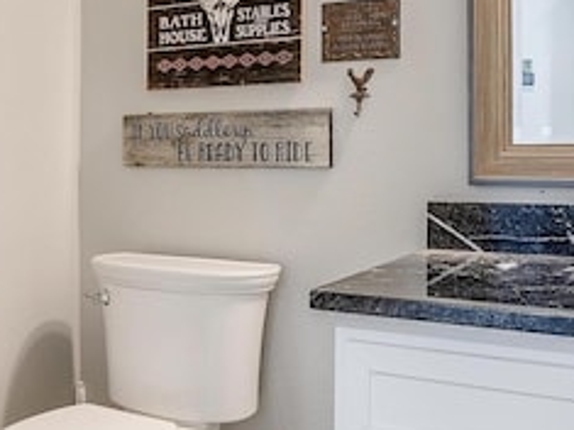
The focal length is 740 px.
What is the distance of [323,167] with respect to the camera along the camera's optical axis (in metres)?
1.76

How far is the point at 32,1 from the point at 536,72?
1263 millimetres

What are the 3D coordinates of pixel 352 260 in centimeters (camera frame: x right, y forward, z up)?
(14, 176, -10)

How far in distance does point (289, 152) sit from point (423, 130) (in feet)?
1.06

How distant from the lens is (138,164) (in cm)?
200

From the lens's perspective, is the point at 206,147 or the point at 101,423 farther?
the point at 206,147

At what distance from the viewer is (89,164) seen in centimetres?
208

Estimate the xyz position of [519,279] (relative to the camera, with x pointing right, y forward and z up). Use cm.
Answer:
(37, 127, -10)

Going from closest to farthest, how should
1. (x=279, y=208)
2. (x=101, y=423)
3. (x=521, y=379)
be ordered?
(x=521, y=379)
(x=101, y=423)
(x=279, y=208)

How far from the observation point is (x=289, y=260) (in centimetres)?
183

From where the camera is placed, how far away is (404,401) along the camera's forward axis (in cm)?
109

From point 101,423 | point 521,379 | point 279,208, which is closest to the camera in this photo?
point 521,379

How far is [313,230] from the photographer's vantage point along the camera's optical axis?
1.79 m

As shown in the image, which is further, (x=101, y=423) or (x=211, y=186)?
(x=211, y=186)

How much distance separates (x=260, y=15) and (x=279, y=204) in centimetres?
47

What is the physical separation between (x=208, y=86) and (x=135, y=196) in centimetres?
38

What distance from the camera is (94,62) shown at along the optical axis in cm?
205

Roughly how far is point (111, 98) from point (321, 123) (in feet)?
2.12

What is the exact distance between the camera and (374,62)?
67.1 inches

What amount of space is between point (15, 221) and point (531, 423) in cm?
137

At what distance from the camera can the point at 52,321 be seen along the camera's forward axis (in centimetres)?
204

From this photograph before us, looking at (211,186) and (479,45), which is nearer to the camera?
(479,45)

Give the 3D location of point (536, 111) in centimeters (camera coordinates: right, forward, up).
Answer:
(50, 157, 22)
